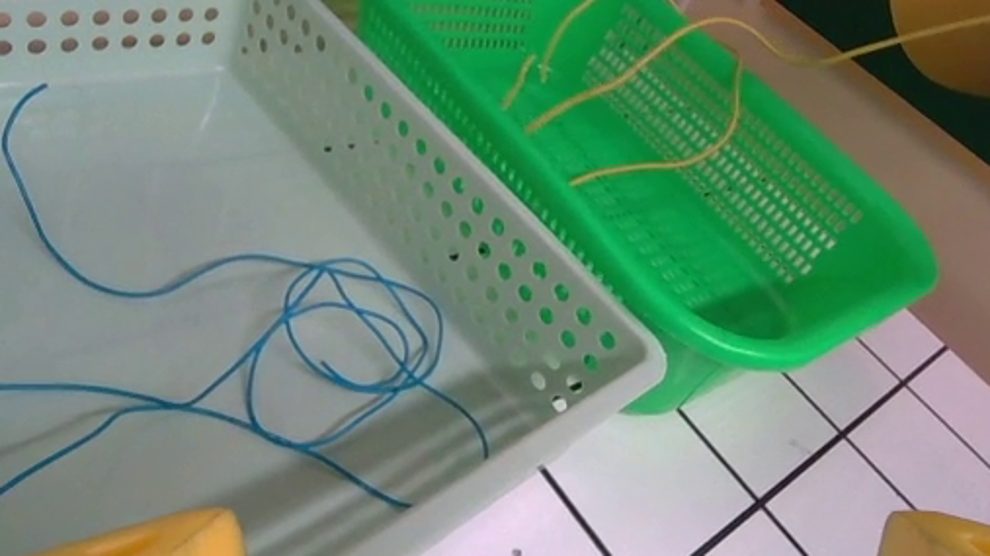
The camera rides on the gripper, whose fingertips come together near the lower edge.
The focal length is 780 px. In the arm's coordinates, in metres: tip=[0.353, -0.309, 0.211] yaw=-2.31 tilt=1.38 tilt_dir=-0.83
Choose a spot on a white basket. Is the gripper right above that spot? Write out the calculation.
White basket: at (213, 119)
Where the gripper would land: below the image
Error right in the image ≈ -0.126 m
Error up in the image ≈ 0.331 m
Image right, in the arm's axes = (cos(yaw), sin(yaw)) = (cos(-2.31), sin(-2.31)) = (-0.674, -0.739)
Image up, in the arm's axes = (-sin(yaw), cos(yaw)) = (0.739, -0.674)
Move = error right · image right + error up · image up = -0.126 · (-0.674, -0.739) + 0.331 · (0.739, -0.674) = (0.330, -0.130) m
Target = tip + move = (0.353, -0.309) + (0.330, -0.130) = (0.683, -0.439) m
Distance to move = √(0.330² + (-0.130)²) = 0.355 m
Lined up (within 0.02 m)? 0.355 ≥ 0.02, so no
